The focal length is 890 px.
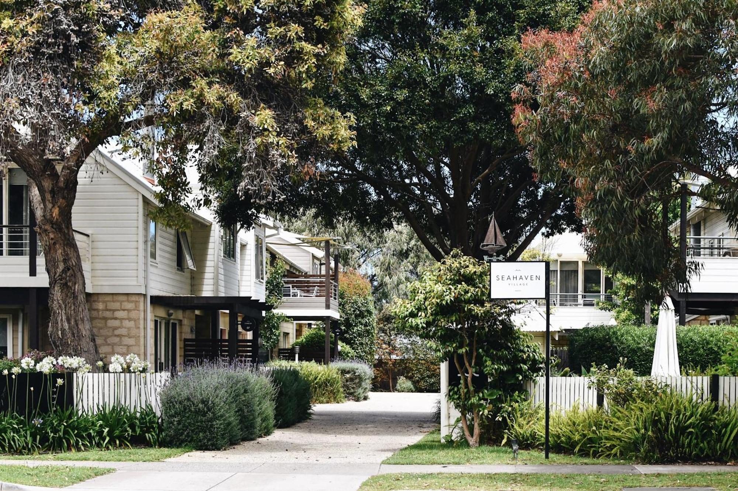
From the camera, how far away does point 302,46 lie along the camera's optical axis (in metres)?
15.4

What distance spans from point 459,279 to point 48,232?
7.58m

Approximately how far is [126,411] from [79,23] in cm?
645

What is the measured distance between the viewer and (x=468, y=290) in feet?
46.3

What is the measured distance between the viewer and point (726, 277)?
23.2 metres

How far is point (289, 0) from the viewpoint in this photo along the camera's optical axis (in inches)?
598

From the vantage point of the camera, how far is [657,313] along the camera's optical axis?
2981 cm

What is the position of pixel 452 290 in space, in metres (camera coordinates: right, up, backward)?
(1.32, -0.71, -14.16)

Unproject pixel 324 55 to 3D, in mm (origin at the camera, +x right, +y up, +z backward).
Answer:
(-793, 3410, -16078)

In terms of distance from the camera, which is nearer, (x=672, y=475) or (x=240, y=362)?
(x=672, y=475)

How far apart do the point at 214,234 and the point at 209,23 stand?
39.9 feet

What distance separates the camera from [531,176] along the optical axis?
862 inches

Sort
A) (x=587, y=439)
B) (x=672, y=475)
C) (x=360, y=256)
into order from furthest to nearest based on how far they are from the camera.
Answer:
(x=360, y=256), (x=587, y=439), (x=672, y=475)

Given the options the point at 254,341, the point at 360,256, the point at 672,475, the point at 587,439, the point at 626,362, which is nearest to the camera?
the point at 672,475

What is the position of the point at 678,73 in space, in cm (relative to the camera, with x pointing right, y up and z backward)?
(384, 214, -1109)

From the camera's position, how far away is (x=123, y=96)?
49.9 ft

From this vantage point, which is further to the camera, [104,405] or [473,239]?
[473,239]

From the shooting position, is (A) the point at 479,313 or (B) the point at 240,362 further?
(B) the point at 240,362

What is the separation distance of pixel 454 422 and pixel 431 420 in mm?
8281

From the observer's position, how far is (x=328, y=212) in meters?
23.7

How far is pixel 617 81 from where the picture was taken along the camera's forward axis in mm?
11766

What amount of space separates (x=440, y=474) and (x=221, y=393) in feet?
15.3

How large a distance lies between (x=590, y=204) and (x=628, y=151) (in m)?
0.88
